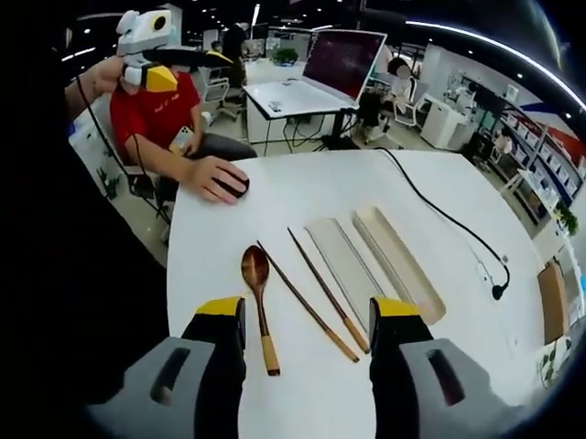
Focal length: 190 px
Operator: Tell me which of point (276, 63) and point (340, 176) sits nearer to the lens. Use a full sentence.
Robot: Measured from the camera, the closer of point (276, 63) and point (340, 176) is point (340, 176).
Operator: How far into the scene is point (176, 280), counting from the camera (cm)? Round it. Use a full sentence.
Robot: From where the picture was taken, point (176, 280) is about 24 cm away.
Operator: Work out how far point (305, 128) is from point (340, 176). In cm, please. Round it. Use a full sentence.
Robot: distance from point (305, 128) to point (340, 176) is roughly 202 cm
